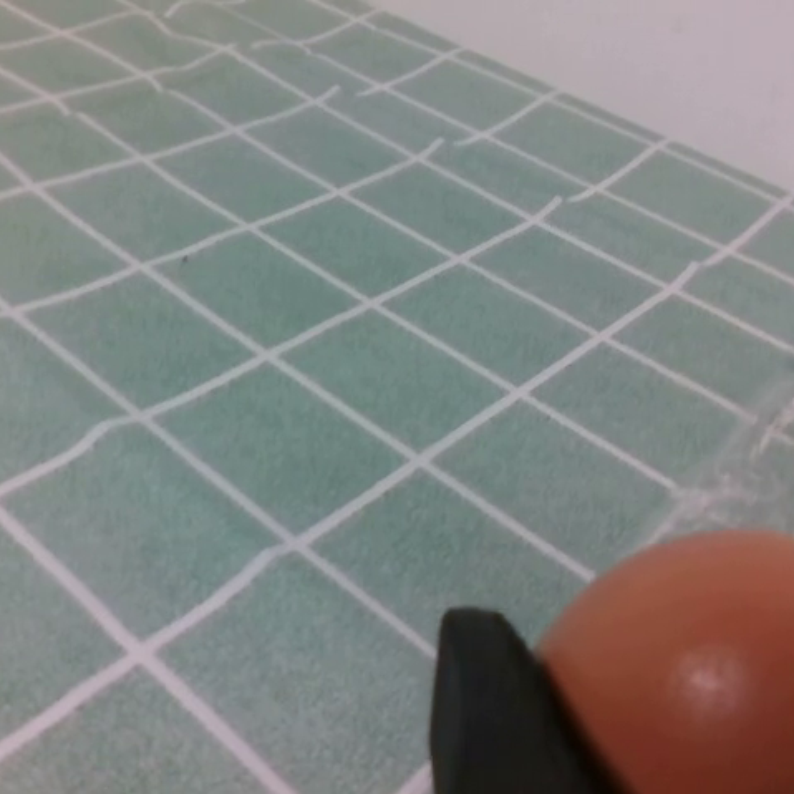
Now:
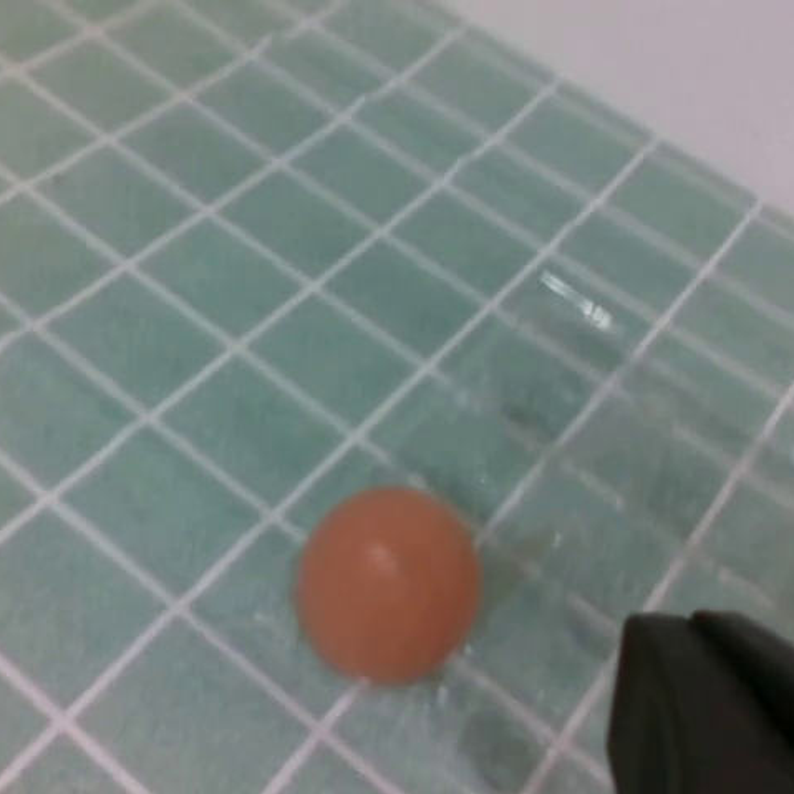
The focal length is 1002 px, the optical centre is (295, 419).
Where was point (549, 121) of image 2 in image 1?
[790, 245]
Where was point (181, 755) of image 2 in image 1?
out of view
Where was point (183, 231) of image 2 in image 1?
[341, 327]
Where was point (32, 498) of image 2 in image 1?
[119, 647]
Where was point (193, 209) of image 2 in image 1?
[353, 306]
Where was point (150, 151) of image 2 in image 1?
[298, 247]
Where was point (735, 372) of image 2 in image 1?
out of view
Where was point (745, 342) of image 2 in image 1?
out of view
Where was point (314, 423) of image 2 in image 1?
[545, 568]
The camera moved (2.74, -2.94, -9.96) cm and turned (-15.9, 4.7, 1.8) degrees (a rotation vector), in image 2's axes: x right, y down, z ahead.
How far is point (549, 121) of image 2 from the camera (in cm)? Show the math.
Match in image 1: (790, 245)
Lens distortion: small
Without the rotation = (790, 245) rotated by (15.9, -4.7, -1.8) degrees = (721, -67)
Shift in y = -67 - 121 = -188 px
Pixels from centre = -67 - 419 = -486 px
Depth = (focal length · move down - pixels from centre · move ahead) / shift = (1002 · (-2.94) - (-486) · (-9.96)) / (-188) = (-2945.88 - 4840.56) / (-188) = -7786.44 / (-188) = 41.4 cm
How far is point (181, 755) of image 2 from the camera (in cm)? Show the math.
Match in image 1: out of view, so can't triangulate
Estimated depth ≈ 24.0 cm
